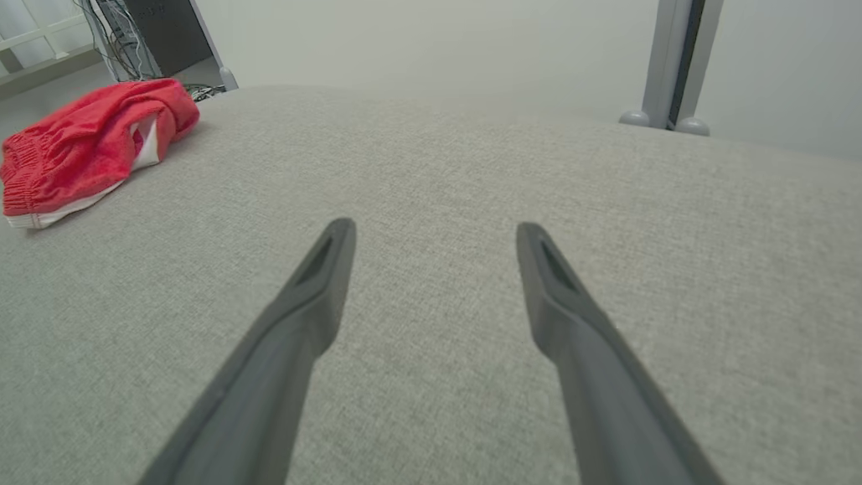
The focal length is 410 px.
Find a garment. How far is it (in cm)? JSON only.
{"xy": [87, 148], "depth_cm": 31.6}
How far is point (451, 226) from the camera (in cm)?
22.3
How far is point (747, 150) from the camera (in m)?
0.271
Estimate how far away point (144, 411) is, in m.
0.161
